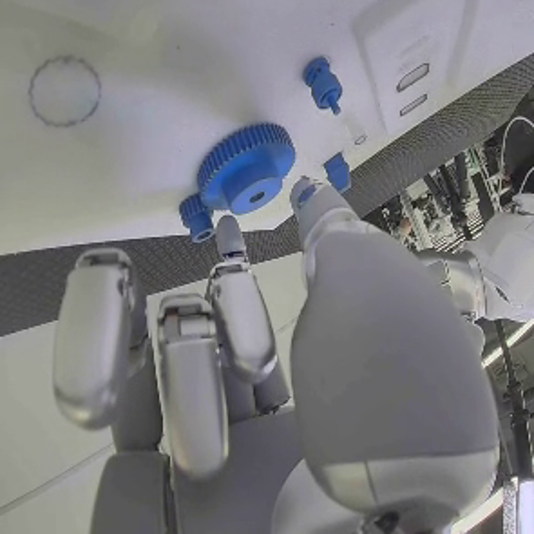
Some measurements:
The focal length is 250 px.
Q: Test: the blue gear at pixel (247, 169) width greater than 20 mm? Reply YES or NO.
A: YES
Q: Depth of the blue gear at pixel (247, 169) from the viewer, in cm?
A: 13
